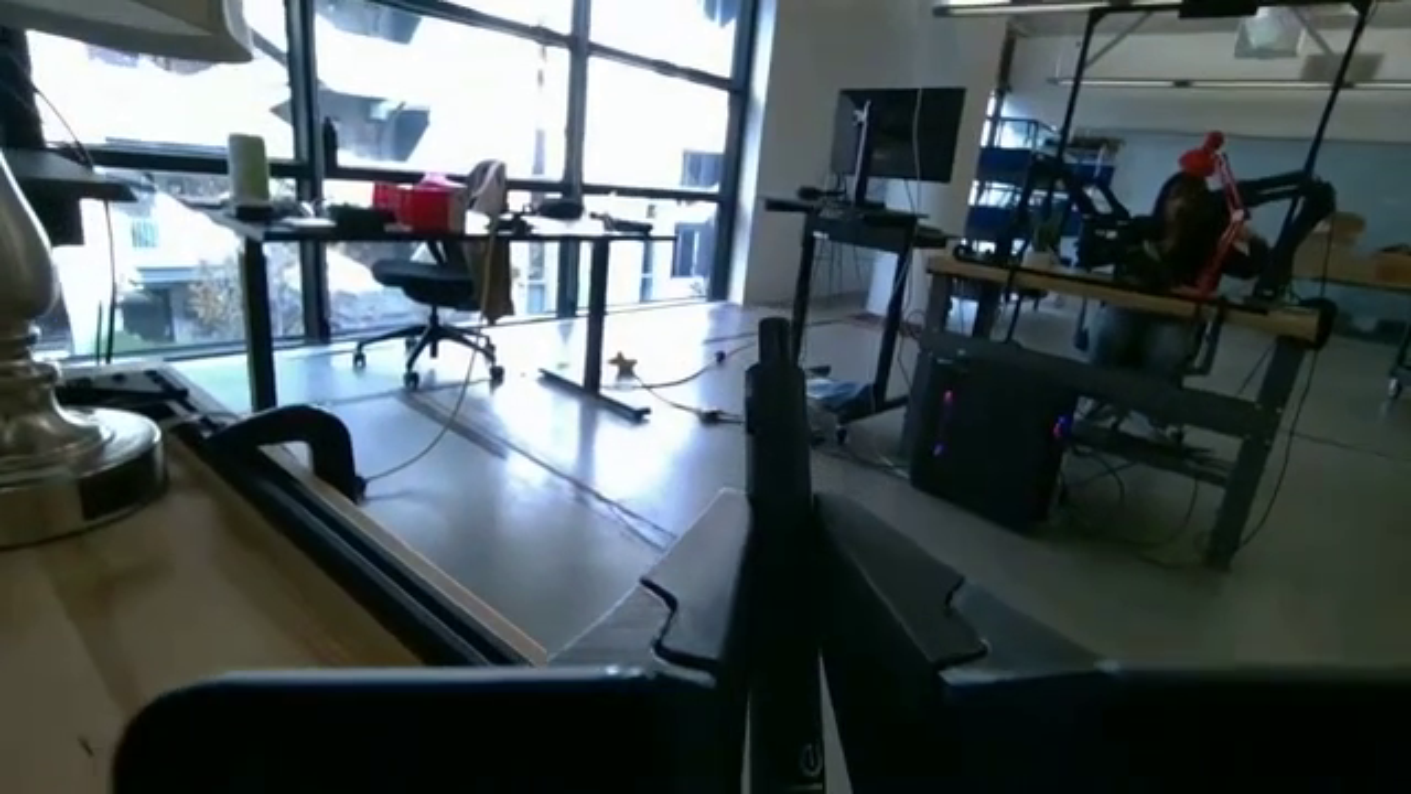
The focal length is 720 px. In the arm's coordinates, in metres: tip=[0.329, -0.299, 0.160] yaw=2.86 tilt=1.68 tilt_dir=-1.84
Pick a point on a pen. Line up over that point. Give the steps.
Pen: pixel (772, 444)
Going straight down, the gripper lands at: (788, 519)
Error right in the image ~ -0.004 m
Error up in the image ~ -0.001 m
Image right, in the arm's axes = (cos(yaw), sin(yaw)) = (cos(2.86), sin(2.86)) = (-0.961, 0.278)
Image up, in the arm's axes = (-sin(yaw), cos(yaw)) = (-0.278, -0.961)
Move = error right * image right + error up * image up = -0.004 * (-0.961, 0.278) + (-0.001) * (-0.278, -0.961) = (0.004, 0.000) m
Goal = tip + move = (0.329, -0.299) + (0.004, 0.000) = (0.333, -0.299) m
Distance to move = sqrt(0.004**2 + 0.000**2) = 0.004 m
Lined up before the move (within 0.02 m)? 0.004 < 0.02, so yes
